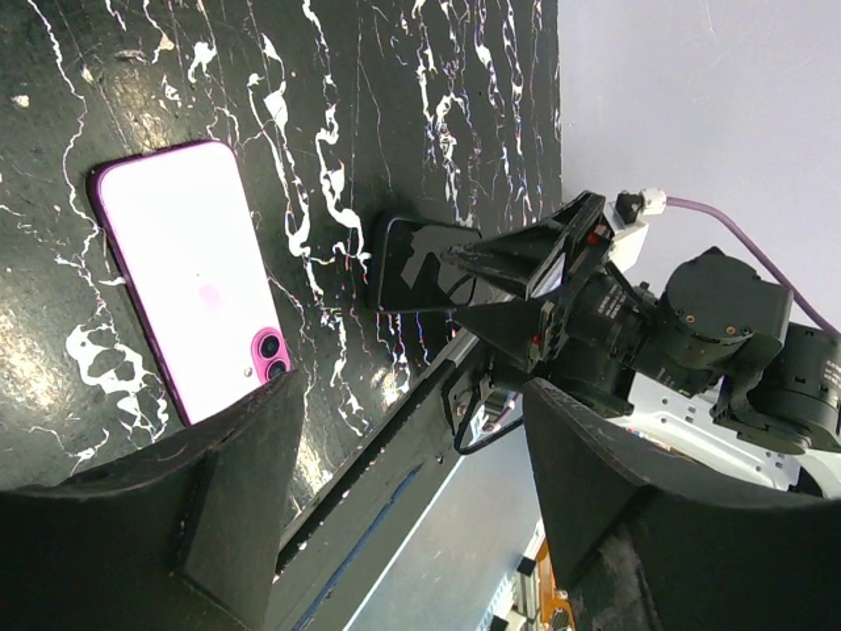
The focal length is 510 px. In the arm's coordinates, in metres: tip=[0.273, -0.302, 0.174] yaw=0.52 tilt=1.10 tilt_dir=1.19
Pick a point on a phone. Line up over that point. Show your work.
Phone: pixel (174, 210)
Spot straight below the gripper: (124, 304)
Error right in the picture ≈ 0.025 m
Error up in the picture ≈ 0.041 m
Picture right, in the arm's axes = (cos(yaw), sin(yaw)) = (cos(0.52), sin(0.52)) = (0.868, 0.497)
Picture up, in the arm's axes = (-sin(yaw), cos(yaw)) = (-0.497, 0.868)
Move = error right × picture right + error up × picture up = 0.025 × (0.868, 0.497) + 0.041 × (-0.497, 0.868) = (0.001, 0.048) m
New position = tip + move = (0.273, -0.302) + (0.001, 0.048) = (0.274, -0.254) m
Distance to move = √(0.001² + 0.048²) = 0.048 m
Lined up to begin with (within 0.02 m)? 0.048 ≥ 0.02, so no
